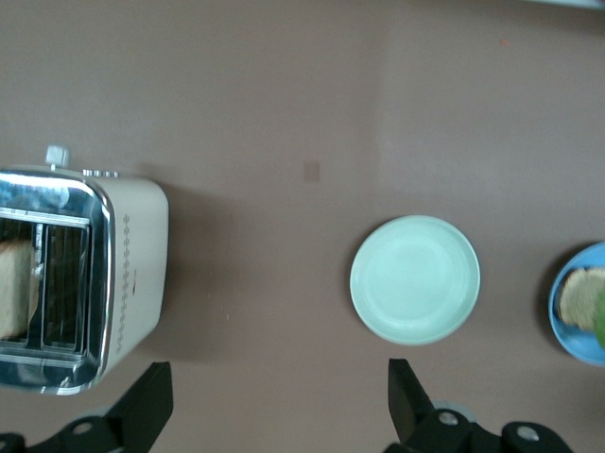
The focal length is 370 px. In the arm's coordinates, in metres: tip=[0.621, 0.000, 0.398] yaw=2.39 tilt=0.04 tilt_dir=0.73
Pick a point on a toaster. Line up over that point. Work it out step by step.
Toaster: at (132, 265)
Where the gripper would land: (300, 236)
Error right in the picture: about -0.201 m
Error up in the picture: about -0.012 m
Picture right, in the arm's axes = (cos(yaw), sin(yaw)) = (cos(2.39), sin(2.39)) = (-0.731, 0.683)
Picture up, in the arm's axes = (-sin(yaw), cos(yaw)) = (-0.683, -0.731)
Move = error right * picture right + error up * picture up = -0.201 * (-0.731, 0.683) + (-0.012) * (-0.683, -0.731) = (0.155, -0.129) m
Target = tip + move = (0.621, 0.000) + (0.155, -0.129) = (0.776, -0.129) m
Length of the move = sqrt(0.155^2 + (-0.129)^2) = 0.202 m
Lined up to begin with (within 0.02 m)? 0.202 >= 0.02, so no
